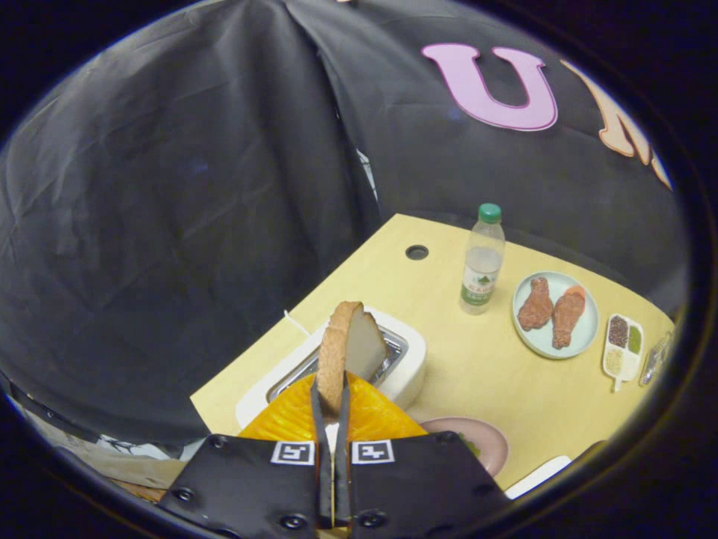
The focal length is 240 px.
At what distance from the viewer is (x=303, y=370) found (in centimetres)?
22.7

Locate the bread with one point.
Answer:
[348, 347]

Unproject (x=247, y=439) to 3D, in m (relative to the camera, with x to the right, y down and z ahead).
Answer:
(-0.037, 0.067, 0.058)

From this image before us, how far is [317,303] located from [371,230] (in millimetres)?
460

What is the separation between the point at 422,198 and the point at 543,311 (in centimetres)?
49.7

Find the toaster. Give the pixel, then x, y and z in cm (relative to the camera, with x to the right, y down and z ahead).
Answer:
(405, 360), at (4.6, 9.7, 21.3)

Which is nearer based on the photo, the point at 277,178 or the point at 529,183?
the point at 529,183

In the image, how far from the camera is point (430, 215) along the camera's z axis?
0.72 metres

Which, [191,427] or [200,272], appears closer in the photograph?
[200,272]

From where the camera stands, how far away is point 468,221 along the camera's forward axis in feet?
2.14

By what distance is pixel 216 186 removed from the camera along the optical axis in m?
0.50

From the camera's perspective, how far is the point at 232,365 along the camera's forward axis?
41.7 cm

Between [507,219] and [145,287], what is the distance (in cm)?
97.6

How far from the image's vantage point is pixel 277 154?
1.847 ft

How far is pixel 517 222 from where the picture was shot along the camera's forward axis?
0.55 meters

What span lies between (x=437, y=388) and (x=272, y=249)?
1.902 feet

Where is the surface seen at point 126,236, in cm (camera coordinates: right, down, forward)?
(-54.4, -9.9, 37.9)

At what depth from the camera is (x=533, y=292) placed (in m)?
0.39

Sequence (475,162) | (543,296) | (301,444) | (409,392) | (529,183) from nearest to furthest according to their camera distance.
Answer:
(301,444)
(409,392)
(543,296)
(529,183)
(475,162)
